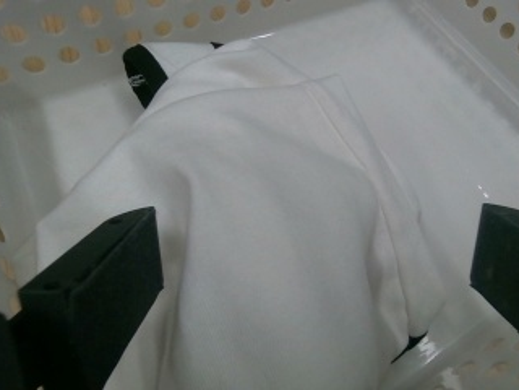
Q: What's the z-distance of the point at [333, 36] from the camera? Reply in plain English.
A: Roughly 22 cm.
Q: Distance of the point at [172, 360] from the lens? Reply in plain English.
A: 9 cm from the camera.
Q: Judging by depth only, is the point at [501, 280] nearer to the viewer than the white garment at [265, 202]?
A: Yes.
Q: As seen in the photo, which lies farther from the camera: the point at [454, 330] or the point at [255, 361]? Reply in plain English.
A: The point at [454, 330] is deeper.
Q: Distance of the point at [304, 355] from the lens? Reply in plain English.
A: About 8 cm.
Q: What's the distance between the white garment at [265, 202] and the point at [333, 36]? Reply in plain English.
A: It's about 16 cm.
